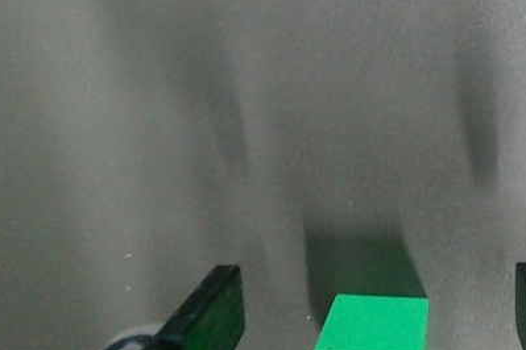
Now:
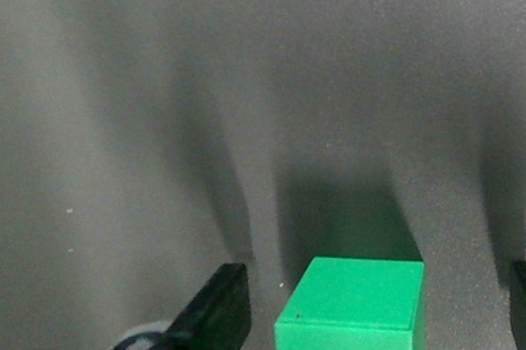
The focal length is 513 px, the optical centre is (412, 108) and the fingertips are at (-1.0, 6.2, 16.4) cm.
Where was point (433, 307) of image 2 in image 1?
[435, 336]
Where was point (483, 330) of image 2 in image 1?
out of view
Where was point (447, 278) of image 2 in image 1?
[447, 311]
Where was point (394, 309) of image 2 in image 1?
[406, 340]
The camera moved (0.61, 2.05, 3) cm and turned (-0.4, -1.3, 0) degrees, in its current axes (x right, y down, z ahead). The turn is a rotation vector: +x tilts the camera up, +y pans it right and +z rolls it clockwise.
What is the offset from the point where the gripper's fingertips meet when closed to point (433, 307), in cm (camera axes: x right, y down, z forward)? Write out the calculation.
Match in image 1: (435, 336)
Lens distortion: small, but the point shifts too little to triangulate reliably
Estimated depth ≈ 15.3 cm
Right of the camera = (x - centre x) · depth / focal length = (433 - 412) · 15.3 / 513 = 0.6 cm
Down from the camera = (y - centre y) · depth / focal length = (307 - 108) · 15.3 / 513 = 5.9 cm
Offset = (right, down, depth) - fingertips = (0.6, 5.9, 15.3) - (-1.0, 6.2, 16.4) = (1.6, -0.3, -1.1) cm
Is that point where the fingertips would close? yes
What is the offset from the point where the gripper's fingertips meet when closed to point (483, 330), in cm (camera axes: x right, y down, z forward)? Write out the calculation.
Match in image 1: out of view, so can't triangulate
Estimated depth ≈ 15.3 cm
Right of the camera = (x - centre x) · depth / focal length = (483 - 412) · 15.3 / 513 = 2.1 cm
Down from the camera = (y - centre y) · depth / focal length = (330 - 108) · 15.3 / 513 = 6.6 cm
Offset = (right, down, depth) - fingertips = (2.1, 6.6, 15.3) - (-1.0, 6.2, 16.4) = (3.1, 0.4, -1.1) cm
Is that point where the fingertips would close? maybe
